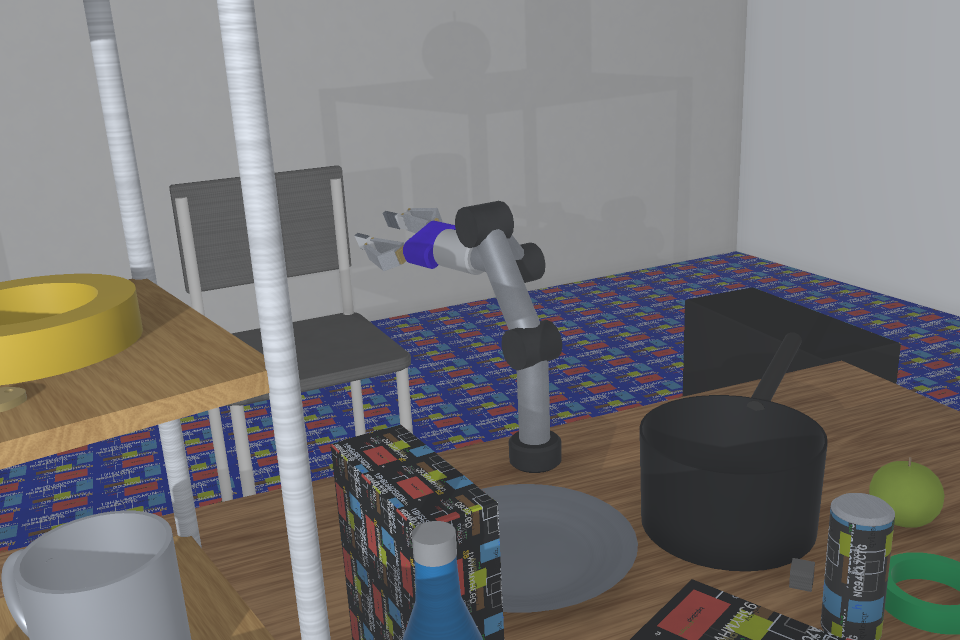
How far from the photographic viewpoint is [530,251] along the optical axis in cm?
121.4

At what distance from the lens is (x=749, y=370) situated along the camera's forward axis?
7.387ft

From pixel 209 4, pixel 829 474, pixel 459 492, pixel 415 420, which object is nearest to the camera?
pixel 459 492

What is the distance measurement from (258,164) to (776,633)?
2.193ft

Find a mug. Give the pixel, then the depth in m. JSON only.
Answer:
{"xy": [96, 562], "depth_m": 0.523}

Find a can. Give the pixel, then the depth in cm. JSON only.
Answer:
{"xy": [857, 566], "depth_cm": 79.4}

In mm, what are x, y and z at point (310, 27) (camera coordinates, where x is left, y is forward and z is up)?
(633, 3365, 1092)

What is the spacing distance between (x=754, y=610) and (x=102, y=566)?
23.64 inches

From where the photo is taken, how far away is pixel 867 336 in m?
2.13

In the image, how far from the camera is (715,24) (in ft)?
13.66

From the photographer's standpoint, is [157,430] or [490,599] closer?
[490,599]

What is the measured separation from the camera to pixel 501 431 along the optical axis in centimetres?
272.7

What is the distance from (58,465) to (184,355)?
2.49 meters

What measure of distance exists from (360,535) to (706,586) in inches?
14.23

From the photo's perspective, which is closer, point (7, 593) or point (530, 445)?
point (7, 593)

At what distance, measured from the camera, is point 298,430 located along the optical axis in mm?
440

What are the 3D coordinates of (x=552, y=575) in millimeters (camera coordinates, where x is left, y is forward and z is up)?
(-76, 945, -268)

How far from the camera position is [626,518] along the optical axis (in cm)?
105.2

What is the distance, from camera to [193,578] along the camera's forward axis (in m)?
0.61
